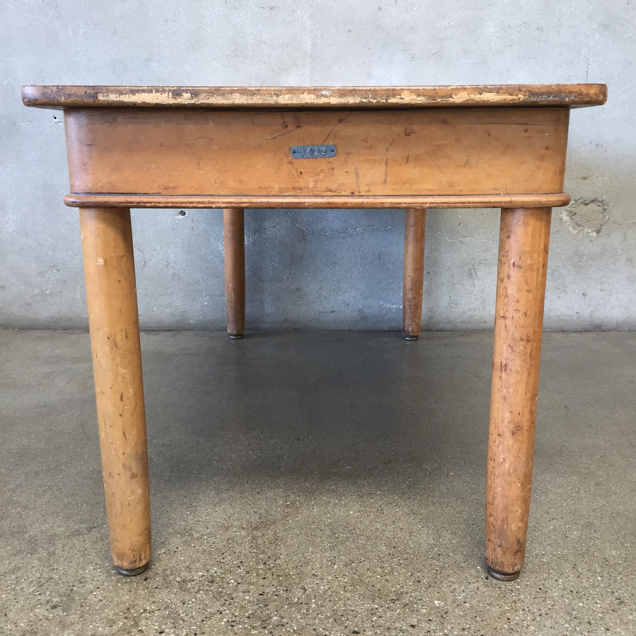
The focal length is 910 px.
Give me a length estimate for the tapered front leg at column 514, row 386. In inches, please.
22.7
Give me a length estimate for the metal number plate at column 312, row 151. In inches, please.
2.6
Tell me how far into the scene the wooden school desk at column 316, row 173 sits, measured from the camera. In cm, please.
132.8
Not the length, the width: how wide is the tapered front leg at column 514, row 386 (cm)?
6.7
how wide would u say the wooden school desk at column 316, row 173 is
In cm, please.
76.5
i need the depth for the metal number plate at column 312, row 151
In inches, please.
52.0
